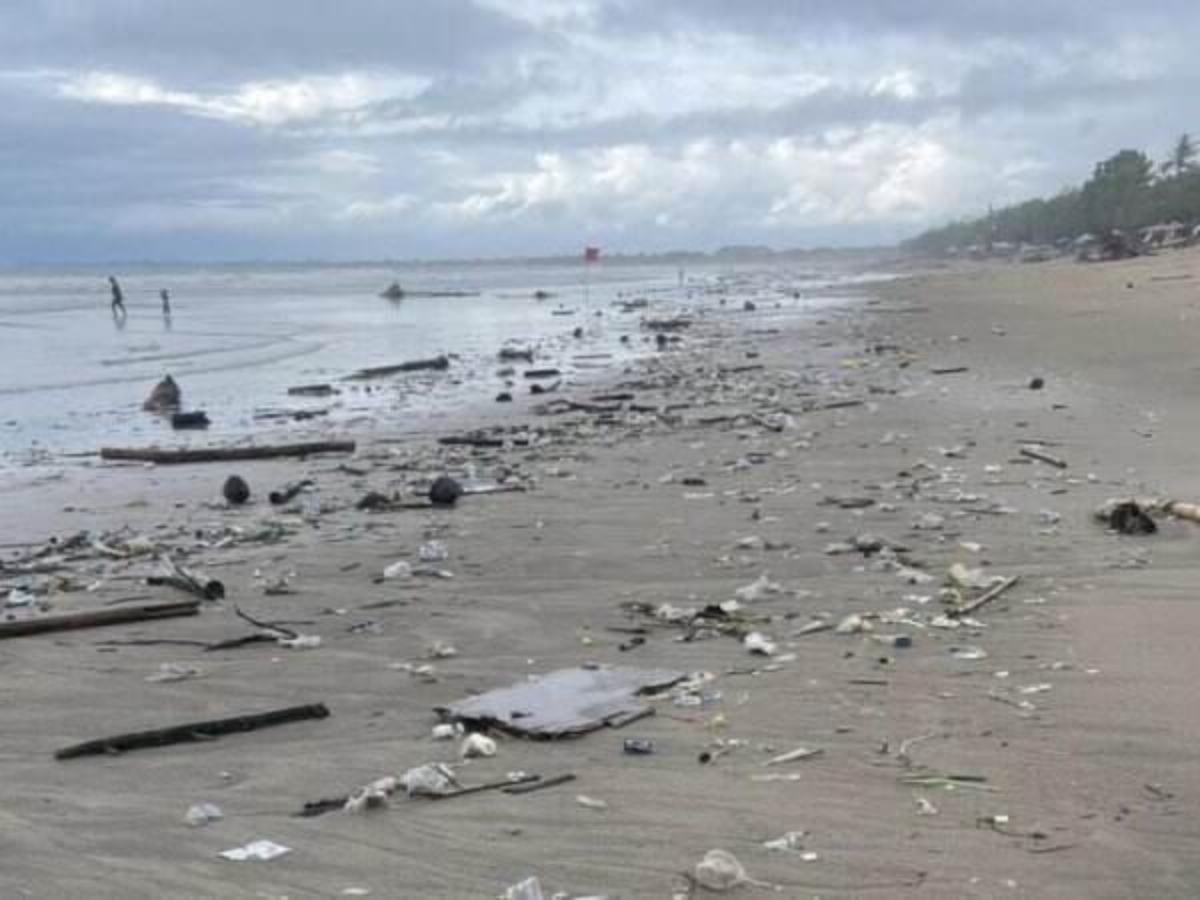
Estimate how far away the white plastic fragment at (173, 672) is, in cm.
607.8
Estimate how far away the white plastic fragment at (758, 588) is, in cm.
724.2
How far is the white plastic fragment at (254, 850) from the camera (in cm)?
396.1
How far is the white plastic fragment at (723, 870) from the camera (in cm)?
360.7
